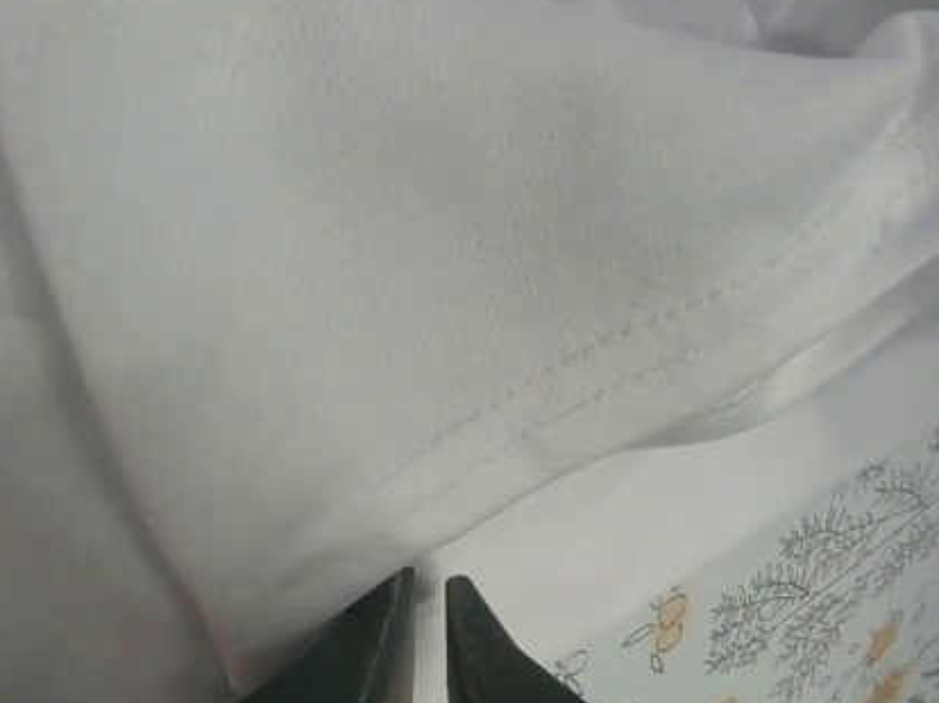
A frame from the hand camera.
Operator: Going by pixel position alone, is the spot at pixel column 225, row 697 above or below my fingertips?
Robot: Below.
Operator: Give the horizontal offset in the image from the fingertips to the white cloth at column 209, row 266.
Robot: 1.0 inches left.
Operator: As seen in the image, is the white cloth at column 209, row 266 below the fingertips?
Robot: No.
